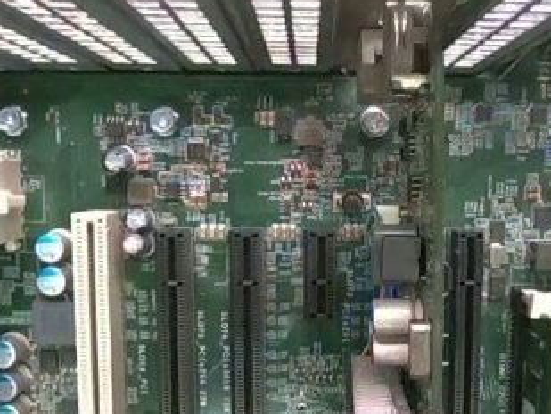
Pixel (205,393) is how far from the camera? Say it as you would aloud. twenty centimetres
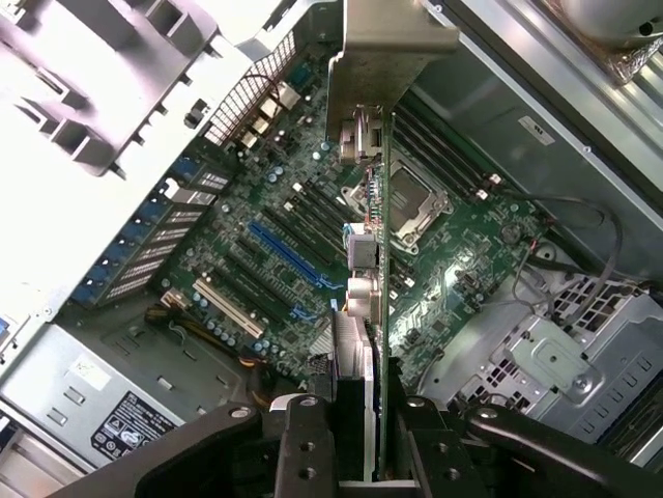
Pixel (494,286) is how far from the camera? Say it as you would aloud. forty-three centimetres
